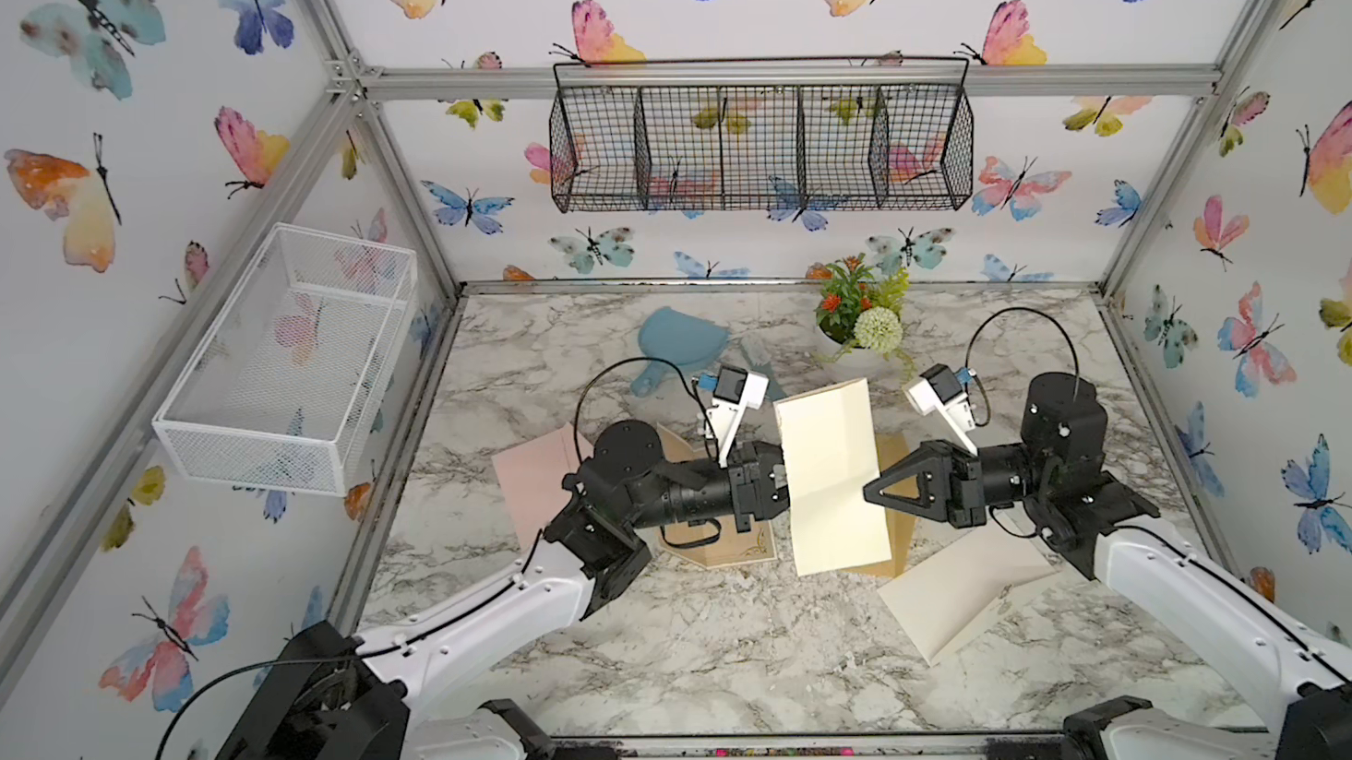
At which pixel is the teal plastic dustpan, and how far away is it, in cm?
(671, 338), 116.6 cm
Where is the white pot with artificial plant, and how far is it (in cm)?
(859, 316), 98.0 cm
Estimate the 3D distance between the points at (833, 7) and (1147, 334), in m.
0.755
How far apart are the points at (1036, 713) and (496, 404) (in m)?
0.848
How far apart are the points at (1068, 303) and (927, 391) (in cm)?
69.2
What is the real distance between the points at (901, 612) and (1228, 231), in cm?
70.0
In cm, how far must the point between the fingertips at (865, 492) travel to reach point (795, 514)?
7.4
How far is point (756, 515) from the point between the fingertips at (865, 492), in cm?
11.2
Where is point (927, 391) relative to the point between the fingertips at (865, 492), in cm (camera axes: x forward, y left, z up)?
-2.0, -5.5, 10.0
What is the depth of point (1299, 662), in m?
0.446
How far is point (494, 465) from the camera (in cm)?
101.6
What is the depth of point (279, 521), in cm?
84.3
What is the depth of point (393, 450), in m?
1.086
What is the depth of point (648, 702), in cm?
81.3
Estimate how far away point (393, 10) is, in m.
0.895
